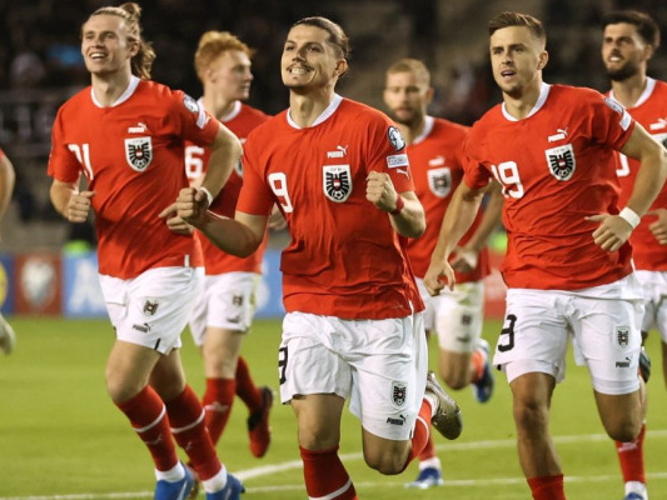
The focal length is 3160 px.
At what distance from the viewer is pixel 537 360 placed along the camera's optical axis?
1444 cm

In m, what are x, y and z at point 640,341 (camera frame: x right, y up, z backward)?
(1.44, -0.43, -14.85)

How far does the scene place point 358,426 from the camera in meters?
25.4

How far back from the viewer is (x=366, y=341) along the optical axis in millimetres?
13295

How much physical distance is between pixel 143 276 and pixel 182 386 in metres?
0.69

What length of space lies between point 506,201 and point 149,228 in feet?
6.04

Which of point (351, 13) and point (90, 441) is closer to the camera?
point (90, 441)

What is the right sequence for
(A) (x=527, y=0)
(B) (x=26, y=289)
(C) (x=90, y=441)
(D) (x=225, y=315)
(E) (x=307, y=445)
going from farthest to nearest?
(A) (x=527, y=0) → (B) (x=26, y=289) → (C) (x=90, y=441) → (D) (x=225, y=315) → (E) (x=307, y=445)

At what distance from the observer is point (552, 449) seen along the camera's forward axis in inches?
556

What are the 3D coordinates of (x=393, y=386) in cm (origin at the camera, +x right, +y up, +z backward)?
(25, -58, -1329)

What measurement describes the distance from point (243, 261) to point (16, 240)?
35617 millimetres

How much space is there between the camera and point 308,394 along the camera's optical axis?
1315 cm

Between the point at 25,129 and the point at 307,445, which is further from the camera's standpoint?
the point at 25,129

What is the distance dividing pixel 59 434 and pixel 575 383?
28.5ft

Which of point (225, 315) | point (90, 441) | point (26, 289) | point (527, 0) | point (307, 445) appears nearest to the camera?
point (307, 445)

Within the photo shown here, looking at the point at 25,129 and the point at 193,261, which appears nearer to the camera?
the point at 193,261

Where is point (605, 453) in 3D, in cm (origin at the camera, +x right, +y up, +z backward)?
(187, -140, -2172)

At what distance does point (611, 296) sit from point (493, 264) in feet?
111

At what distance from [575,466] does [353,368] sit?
7.27 metres

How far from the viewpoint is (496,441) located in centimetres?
2330

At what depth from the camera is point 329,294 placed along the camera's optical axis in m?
13.3

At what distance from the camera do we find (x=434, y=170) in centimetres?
1998

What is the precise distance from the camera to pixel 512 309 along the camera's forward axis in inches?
584
